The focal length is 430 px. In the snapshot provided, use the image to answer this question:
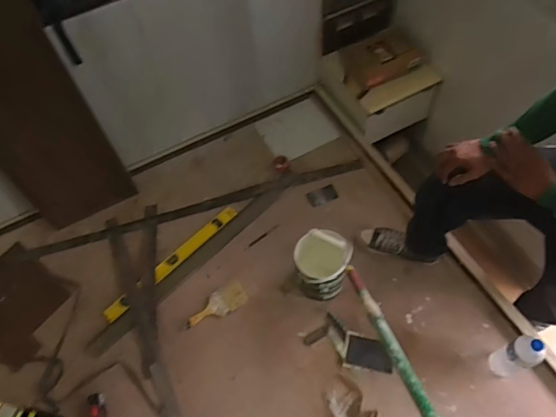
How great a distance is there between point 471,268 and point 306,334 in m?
0.61

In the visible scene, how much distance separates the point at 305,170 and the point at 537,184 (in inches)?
36.56

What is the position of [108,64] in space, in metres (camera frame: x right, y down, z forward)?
(-0.547, -0.466, 1.390)

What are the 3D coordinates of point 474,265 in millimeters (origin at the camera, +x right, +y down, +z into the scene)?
(679, 196, 1512)

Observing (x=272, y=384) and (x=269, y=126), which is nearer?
(x=272, y=384)

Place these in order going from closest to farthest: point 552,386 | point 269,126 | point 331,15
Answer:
point 552,386 < point 331,15 < point 269,126

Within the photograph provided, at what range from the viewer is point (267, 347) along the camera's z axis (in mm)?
1466

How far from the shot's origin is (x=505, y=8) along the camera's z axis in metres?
1.41

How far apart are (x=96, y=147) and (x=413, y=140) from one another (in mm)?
1434

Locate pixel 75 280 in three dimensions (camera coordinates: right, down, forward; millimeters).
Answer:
(-781, 276, 1670)

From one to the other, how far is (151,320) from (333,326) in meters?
0.63

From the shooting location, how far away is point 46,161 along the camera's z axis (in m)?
1.68

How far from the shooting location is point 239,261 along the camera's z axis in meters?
1.62

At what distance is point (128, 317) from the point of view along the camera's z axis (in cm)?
153.6

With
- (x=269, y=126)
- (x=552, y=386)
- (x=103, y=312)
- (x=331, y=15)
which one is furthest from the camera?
(x=269, y=126)

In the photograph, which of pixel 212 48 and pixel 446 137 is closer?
pixel 212 48

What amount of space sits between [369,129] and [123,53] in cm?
101.9

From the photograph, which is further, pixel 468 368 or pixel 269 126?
pixel 269 126

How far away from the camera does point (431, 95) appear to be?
188.2 centimetres

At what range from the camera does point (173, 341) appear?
58.53 inches

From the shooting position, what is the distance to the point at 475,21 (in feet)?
5.10

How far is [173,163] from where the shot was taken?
1.83m

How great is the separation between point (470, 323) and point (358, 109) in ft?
3.01
